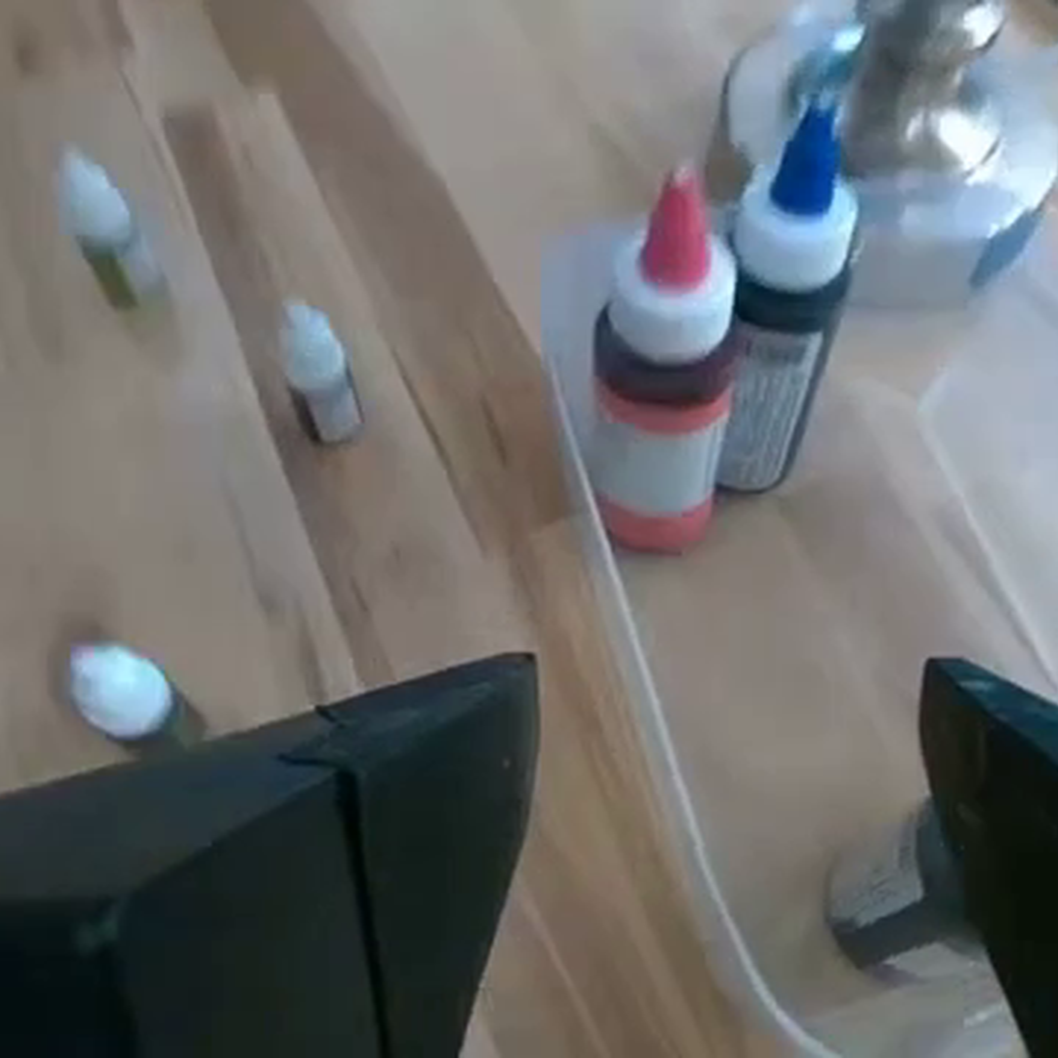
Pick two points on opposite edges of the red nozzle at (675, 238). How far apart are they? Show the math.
Actual size: about 2.5 cm
Edge pixels: (675, 168), (675, 289)
Size in the image = 289 - 168 = 121 px
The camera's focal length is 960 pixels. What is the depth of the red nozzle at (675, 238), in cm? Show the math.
Depth = focal length * actual size / size in the image = 960 * 2.5 / 121 = 19.8 cm
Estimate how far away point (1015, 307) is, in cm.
34.7
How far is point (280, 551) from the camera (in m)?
0.272
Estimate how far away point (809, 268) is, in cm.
22.4
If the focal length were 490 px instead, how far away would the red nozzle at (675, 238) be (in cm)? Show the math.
Depth = focal length * actual size / size in the image = 490 * 2.5 / 121 = 10.1 cm
